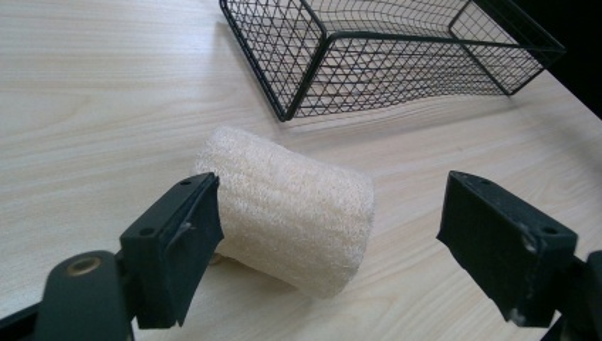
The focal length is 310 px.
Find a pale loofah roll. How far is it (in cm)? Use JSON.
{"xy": [297, 202], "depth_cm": 12.3}
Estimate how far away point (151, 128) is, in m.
0.191
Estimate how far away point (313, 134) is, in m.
0.241
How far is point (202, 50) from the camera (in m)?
0.246
